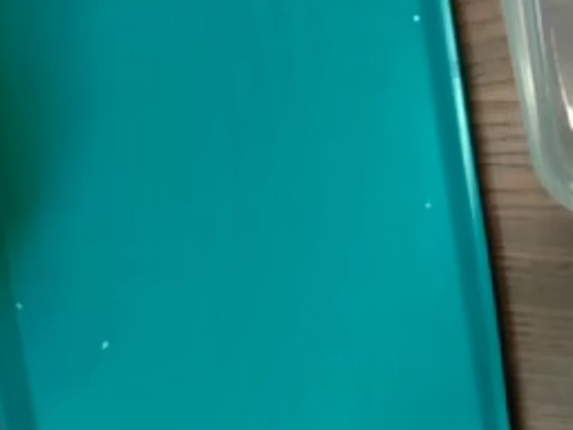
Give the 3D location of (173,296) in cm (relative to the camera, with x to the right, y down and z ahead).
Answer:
(-5.8, 4.2, 38.5)

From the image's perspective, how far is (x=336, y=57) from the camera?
12.61 inches

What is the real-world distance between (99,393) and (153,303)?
70mm

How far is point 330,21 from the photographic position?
319 millimetres

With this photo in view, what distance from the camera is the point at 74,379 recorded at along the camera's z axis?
0.43 meters

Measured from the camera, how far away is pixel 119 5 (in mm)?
373

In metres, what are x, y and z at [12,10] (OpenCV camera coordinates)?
(-0.153, -0.115, 0.408)

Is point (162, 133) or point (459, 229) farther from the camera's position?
point (162, 133)

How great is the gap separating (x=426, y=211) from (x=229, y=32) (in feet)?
0.42

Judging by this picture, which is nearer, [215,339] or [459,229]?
[459,229]

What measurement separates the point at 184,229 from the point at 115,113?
72 mm

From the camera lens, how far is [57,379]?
434mm

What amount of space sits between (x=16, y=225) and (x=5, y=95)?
0.07 metres

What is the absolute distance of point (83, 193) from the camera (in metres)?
0.40

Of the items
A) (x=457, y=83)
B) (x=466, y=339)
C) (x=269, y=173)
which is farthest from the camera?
(x=269, y=173)

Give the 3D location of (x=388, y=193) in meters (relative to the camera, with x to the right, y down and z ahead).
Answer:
(0.045, -0.010, 0.319)

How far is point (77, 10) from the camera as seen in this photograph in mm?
386

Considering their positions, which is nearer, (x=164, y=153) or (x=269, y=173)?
(x=269, y=173)

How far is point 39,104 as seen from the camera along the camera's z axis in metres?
0.41

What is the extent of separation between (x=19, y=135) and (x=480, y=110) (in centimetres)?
26.3

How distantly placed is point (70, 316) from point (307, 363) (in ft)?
0.49

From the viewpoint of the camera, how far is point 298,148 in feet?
1.10

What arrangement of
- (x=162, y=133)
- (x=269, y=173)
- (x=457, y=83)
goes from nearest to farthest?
(x=457, y=83) < (x=269, y=173) < (x=162, y=133)
